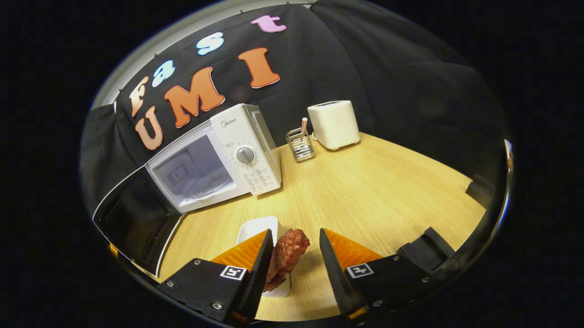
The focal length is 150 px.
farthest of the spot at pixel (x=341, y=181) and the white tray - the spot at pixel (x=341, y=181)
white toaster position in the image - (x=332, y=123)
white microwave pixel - (x=246, y=155)
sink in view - no
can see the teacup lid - no
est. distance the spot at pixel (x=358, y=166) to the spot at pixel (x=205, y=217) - 470 millimetres
